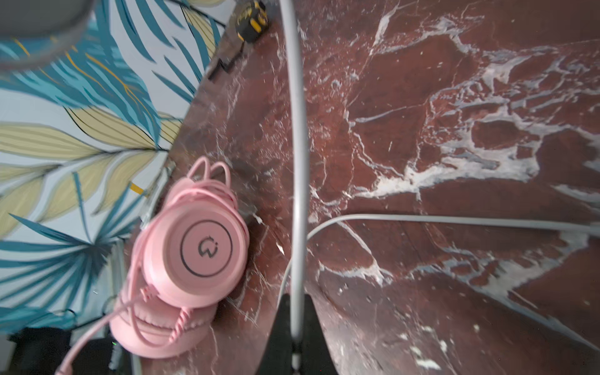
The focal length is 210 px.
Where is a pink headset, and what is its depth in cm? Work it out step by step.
Location: (190, 249)
Edge pixels: (131, 263), (214, 314)
Apparent size = sqrt((214 - 131)^2 + (314 - 263)^2) = 97 px
True size: about 10.0 cm
Distance = focal length * true size / apparent size = 210 * 10.0 / 97 = 21.6 cm
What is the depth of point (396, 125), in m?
0.185
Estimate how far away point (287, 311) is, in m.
0.080
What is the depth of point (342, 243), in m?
0.186
